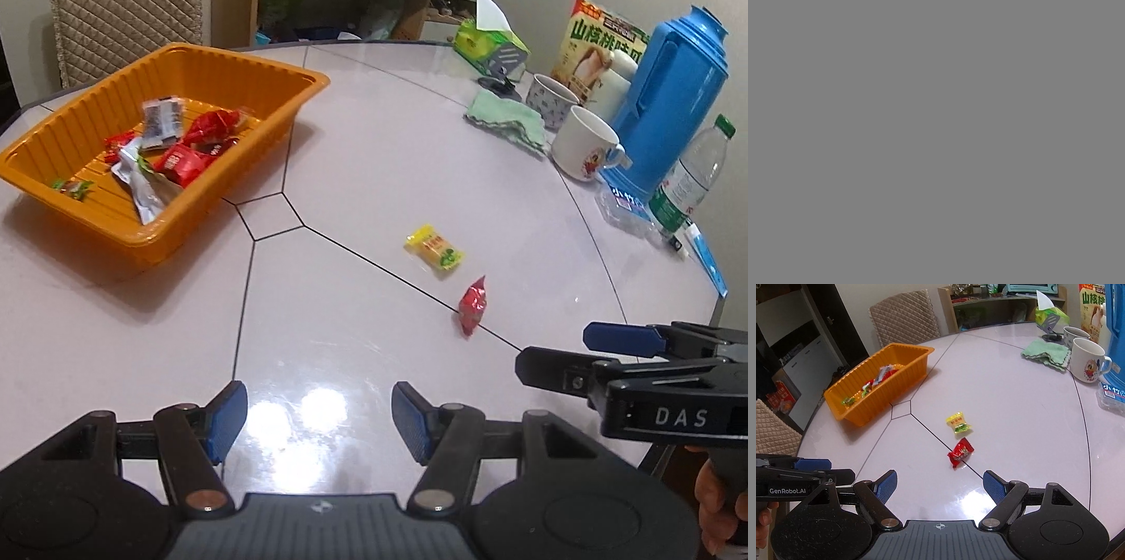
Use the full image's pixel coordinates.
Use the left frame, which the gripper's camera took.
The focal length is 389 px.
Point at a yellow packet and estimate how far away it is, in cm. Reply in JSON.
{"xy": [434, 250], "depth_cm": 30.8}
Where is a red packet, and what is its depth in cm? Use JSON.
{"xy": [473, 306], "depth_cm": 27.2}
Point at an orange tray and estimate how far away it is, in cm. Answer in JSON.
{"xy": [274, 72], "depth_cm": 35.9}
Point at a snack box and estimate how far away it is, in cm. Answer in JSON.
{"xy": [602, 38], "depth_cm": 44.7}
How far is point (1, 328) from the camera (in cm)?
22.8
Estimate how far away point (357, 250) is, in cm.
31.5
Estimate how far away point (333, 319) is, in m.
0.276
